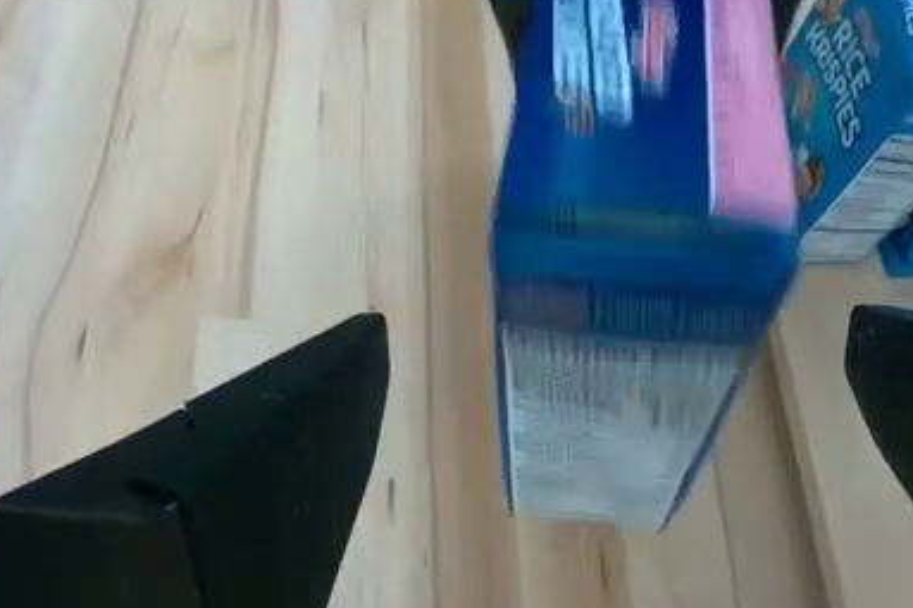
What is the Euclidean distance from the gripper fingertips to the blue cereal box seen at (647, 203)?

2 centimeters

